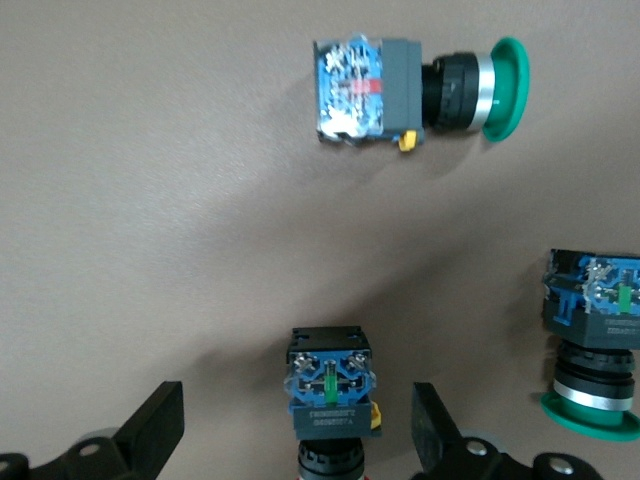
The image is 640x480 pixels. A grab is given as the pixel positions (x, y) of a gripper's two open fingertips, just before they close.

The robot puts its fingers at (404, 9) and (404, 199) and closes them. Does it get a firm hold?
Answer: Yes

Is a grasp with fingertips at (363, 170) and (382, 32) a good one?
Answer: Yes

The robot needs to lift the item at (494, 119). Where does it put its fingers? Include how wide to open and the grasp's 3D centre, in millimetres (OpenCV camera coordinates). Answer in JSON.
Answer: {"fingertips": [[403, 178], [405, 32]], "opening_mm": 60, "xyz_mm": [34, -58, 162]}

